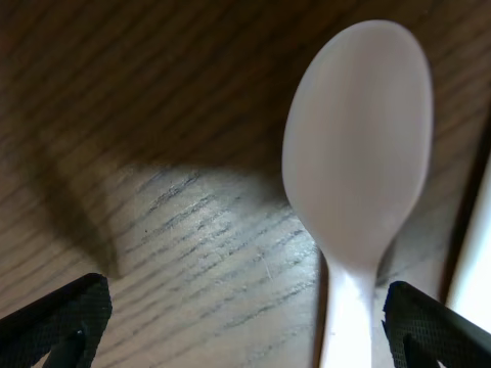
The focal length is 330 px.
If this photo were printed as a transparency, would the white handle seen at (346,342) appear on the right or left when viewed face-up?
right
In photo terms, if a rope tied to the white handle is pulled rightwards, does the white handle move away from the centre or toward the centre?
away from the centre
